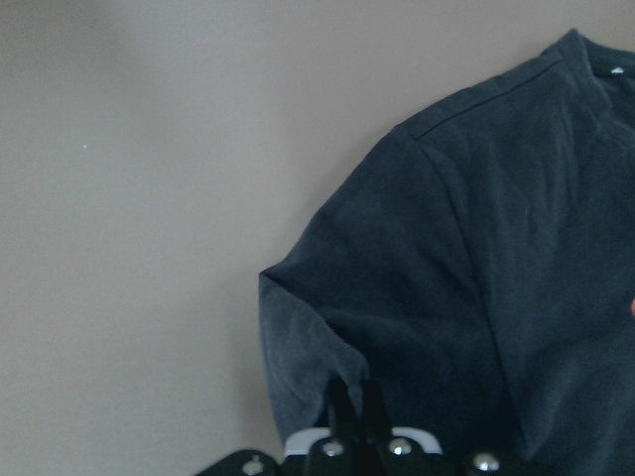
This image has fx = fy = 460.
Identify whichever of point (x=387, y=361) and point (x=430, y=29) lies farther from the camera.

point (x=430, y=29)

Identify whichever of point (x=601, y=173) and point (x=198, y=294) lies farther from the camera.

point (x=601, y=173)

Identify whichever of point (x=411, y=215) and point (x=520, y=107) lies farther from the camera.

point (x=520, y=107)

